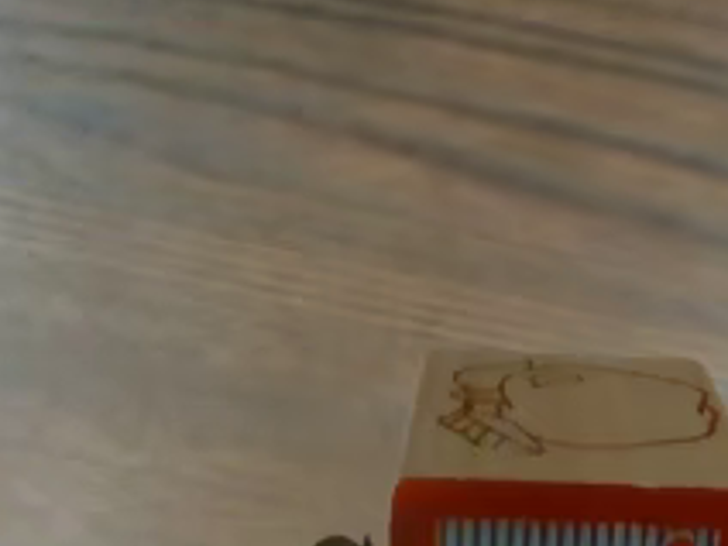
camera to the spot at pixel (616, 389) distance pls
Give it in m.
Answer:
0.104 m
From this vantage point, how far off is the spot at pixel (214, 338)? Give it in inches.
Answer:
7.3 in
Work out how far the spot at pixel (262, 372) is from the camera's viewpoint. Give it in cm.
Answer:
18.7 cm
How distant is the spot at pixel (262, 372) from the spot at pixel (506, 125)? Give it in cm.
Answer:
6.1 cm
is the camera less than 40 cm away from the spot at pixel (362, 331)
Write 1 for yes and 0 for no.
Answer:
1
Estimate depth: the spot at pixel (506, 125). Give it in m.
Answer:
0.154 m
